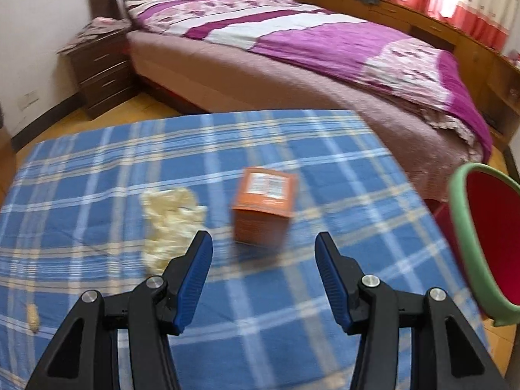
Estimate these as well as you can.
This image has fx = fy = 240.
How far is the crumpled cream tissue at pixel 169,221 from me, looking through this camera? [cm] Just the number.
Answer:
16.5
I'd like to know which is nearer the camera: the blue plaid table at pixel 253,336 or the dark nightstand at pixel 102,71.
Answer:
blue plaid table
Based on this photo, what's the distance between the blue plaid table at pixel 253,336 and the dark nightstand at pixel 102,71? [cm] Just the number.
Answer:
164.1
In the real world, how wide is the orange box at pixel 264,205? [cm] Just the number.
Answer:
4.3
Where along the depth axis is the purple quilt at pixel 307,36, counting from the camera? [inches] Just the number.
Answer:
33.0
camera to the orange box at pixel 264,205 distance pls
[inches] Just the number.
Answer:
6.5
